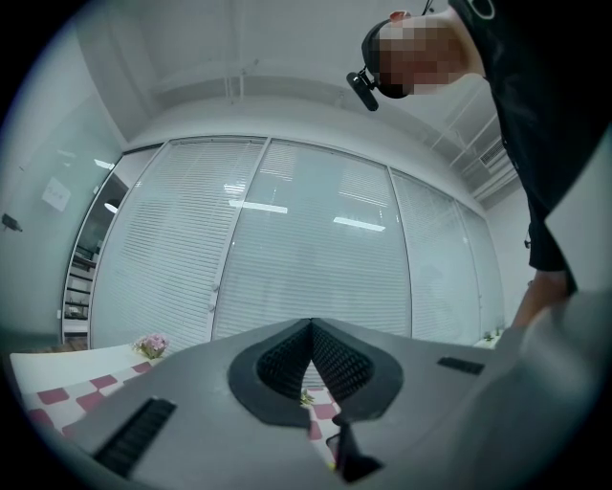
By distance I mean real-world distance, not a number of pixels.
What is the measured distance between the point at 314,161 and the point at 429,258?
1147 millimetres

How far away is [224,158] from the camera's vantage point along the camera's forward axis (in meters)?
0.924

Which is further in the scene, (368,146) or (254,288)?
(368,146)

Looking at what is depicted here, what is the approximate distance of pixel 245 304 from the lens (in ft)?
2.033

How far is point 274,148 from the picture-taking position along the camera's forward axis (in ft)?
3.309

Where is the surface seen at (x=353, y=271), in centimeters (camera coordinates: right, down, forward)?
(24.8, 14.7, 75.7)

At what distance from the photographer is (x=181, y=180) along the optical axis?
0.800m

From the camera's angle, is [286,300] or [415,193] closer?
[286,300]

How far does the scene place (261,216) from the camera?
2.579 ft

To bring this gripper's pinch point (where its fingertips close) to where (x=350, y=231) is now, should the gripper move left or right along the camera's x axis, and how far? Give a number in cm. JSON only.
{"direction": "right", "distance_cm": 24.8}

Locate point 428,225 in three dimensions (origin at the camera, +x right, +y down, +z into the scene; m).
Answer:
(1.024, -0.161, 1.004)

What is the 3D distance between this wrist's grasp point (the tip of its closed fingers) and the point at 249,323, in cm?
64.2

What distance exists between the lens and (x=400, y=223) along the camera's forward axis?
0.938 metres

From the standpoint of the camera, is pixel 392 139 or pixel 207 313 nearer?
pixel 207 313

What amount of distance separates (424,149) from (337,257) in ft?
7.298

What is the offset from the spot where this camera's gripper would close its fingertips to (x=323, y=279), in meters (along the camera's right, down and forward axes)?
(0.073, 0.128, 0.607)

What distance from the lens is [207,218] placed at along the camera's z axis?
73.7 centimetres

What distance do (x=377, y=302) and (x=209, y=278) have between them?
2.902ft

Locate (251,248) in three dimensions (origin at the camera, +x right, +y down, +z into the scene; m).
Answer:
(-0.289, 0.021, 0.718)

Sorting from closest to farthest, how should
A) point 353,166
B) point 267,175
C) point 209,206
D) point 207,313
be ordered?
1. point 207,313
2. point 209,206
3. point 267,175
4. point 353,166

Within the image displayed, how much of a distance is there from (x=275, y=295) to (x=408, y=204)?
1207 millimetres

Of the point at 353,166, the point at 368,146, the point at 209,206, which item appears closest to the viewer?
the point at 209,206

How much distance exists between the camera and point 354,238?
0.828 meters

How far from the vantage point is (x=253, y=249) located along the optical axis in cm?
71.7

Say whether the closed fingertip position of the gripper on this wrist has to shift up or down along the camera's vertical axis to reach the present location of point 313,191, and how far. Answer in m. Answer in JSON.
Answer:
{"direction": "up", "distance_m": 0.394}

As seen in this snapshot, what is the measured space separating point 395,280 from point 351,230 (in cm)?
41.0

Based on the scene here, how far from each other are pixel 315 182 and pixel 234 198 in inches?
20.97
